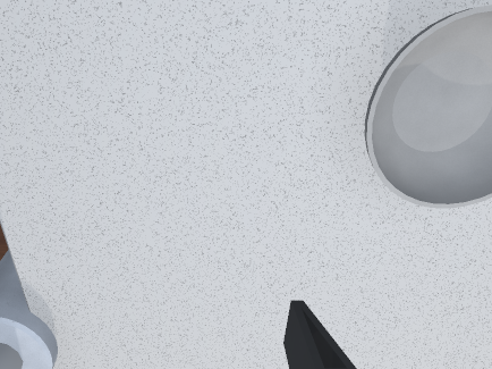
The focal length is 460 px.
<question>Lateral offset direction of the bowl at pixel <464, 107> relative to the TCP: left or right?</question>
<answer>right</answer>
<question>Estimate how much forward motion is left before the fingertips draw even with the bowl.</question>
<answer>8.2 in</answer>
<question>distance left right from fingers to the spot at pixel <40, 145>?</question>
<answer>3.5 in left</answer>
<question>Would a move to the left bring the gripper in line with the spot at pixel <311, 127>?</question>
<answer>no</answer>
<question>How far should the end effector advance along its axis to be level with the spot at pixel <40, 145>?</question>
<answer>8.6 in</answer>
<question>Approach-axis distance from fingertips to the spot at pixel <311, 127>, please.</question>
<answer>8.4 in</answer>
